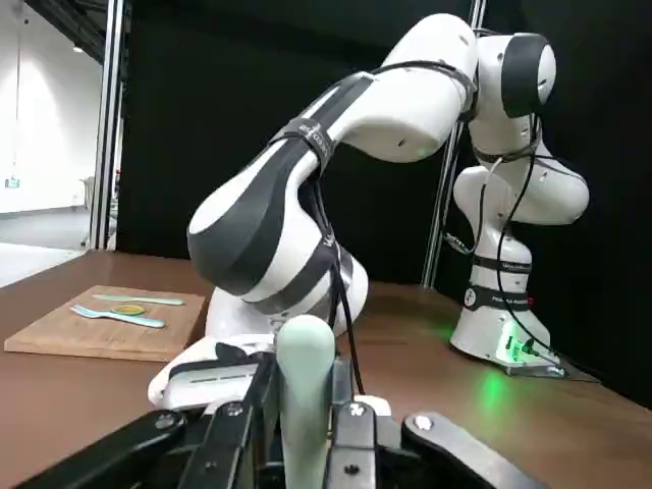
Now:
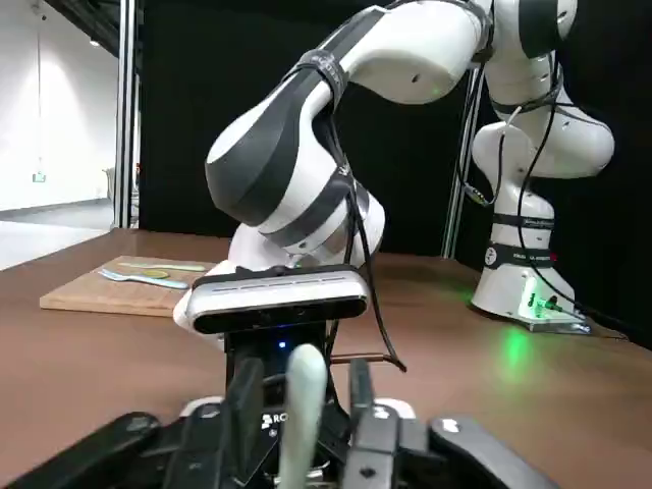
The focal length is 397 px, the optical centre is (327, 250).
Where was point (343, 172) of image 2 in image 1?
[328, 243]
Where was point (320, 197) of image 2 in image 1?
[304, 269]
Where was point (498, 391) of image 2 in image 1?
hidden
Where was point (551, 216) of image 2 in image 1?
[529, 261]
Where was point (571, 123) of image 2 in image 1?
[548, 174]
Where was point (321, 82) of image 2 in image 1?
[308, 151]
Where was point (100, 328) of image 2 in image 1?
[70, 376]
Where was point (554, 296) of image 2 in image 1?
[531, 340]
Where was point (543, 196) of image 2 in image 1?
[522, 240]
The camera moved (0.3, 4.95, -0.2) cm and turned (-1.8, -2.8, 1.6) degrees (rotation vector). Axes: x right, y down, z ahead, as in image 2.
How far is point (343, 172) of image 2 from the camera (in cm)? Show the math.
Same point in image 1: (328, 243)
Lens distortion: small
With the camera's turn undone = (328, 243) rotated by (1.8, 2.8, -1.6) degrees = (347, 230)
Parallax in y = 230 − 172 = 58 px
Pixels from centre = 230 − 250 = -20 px
Depth = (focal length × move down − pixels from centre × move ahead) ÷ parallax = (397 × 4.95 − (-20) × (-0.2)) ÷ 58 = (1965.15 − 4) ÷ 58 = 1961.15 ÷ 58 = 33.8 cm
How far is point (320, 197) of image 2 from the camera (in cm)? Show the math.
Same point in image 1: (304, 269)
Lens distortion: small
With the camera's turn undone = (304, 269) rotated by (1.8, 2.8, -1.6) degrees = (324, 257)
Parallax in y = 257 − 197 = 60 px
Pixels from centre = 257 − 250 = 7 px
Depth = (focal length × move down − pixels from centre × move ahead) ÷ parallax = (397 × 4.95 − 7 × (-0.2)) ÷ 60 = (1965.15 − (-1.4)) ÷ 60 = 1966.55 ÷ 60 = 32.8 cm
